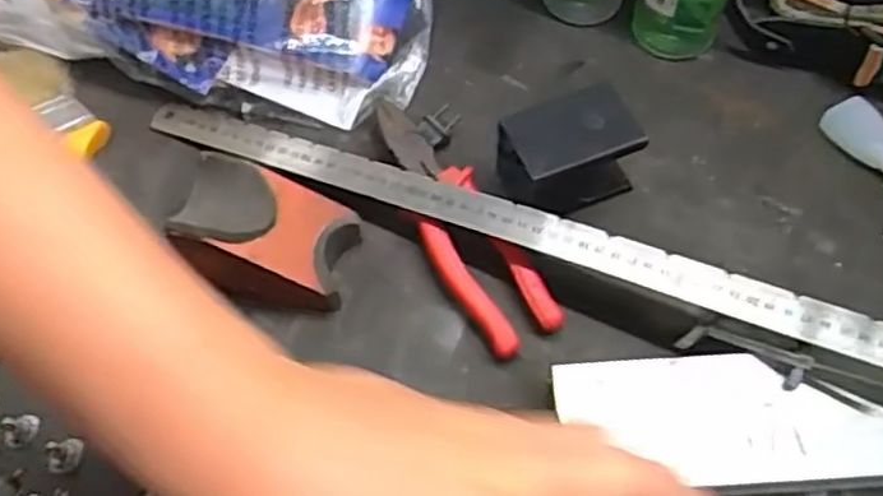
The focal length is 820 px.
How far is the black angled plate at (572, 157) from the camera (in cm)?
52.9
